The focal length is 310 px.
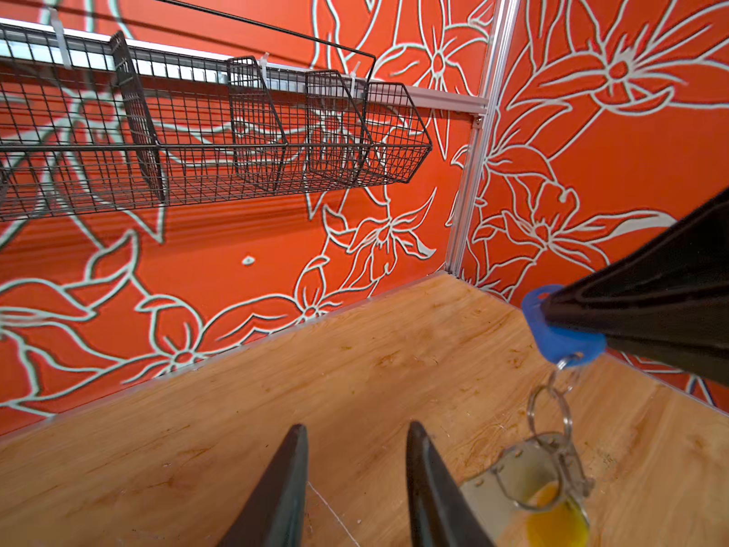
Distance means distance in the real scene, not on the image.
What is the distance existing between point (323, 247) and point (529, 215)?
490mm

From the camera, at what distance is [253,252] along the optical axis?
0.51m

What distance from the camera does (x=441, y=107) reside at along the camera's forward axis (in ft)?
2.06

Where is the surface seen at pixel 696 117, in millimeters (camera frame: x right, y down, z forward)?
(530, -233, 498)

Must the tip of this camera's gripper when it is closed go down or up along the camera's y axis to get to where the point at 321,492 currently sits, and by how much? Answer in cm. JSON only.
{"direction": "down", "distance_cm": 17.5}

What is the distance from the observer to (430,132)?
2.181 feet

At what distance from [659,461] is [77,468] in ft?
2.30

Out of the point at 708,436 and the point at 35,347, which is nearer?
the point at 35,347

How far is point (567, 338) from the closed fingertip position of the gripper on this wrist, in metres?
0.09

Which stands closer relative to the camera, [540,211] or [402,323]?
[402,323]

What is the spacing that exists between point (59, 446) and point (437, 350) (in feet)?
1.76

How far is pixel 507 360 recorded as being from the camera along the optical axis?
21.92 inches

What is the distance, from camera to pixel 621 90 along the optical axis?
556 millimetres

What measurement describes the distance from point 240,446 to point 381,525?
0.18 meters

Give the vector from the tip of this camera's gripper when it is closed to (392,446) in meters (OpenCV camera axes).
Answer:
(0.039, 0.156, 0.299)

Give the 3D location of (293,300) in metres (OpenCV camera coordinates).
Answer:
(-0.138, 0.048, 0.594)

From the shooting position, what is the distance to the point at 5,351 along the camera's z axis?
349 mm

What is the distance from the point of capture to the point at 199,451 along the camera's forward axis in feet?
1.20

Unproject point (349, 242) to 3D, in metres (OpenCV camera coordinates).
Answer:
(-0.032, -0.060, 0.632)

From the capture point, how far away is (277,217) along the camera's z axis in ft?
1.67

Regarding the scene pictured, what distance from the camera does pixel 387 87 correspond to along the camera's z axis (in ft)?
1.61

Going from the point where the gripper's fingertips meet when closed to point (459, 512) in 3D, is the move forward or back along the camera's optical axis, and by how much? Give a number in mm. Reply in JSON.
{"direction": "back", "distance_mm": 31}

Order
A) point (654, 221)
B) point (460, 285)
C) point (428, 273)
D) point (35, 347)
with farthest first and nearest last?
point (428, 273)
point (460, 285)
point (654, 221)
point (35, 347)

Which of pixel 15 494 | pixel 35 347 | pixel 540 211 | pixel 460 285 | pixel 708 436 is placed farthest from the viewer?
pixel 460 285

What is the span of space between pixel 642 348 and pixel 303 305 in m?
0.55

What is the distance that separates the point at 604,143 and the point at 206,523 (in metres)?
0.82

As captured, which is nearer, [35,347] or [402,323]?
[35,347]
